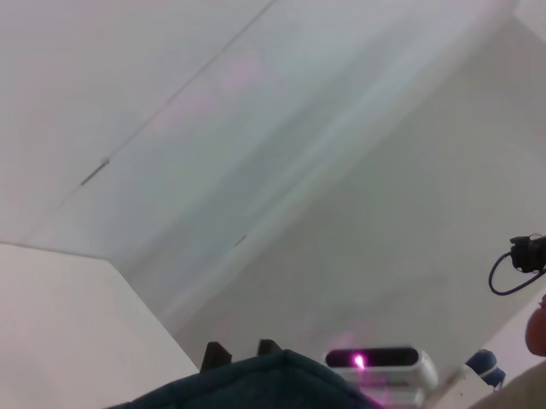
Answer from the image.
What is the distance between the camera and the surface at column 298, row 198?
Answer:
Roughly 4.6 ft.
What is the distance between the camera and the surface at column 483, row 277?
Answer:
Roughly 5.0 ft.
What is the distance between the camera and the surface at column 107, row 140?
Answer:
Roughly 1.8 ft.
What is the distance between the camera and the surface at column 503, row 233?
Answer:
Roughly 5.1 ft.
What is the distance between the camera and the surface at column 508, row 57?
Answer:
Roughly 5.2 ft.
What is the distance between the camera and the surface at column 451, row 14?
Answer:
Roughly 3.5 ft.
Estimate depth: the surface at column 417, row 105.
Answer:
Roughly 5.2 ft.
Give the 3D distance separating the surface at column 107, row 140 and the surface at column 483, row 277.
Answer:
Roughly 4.3 ft.
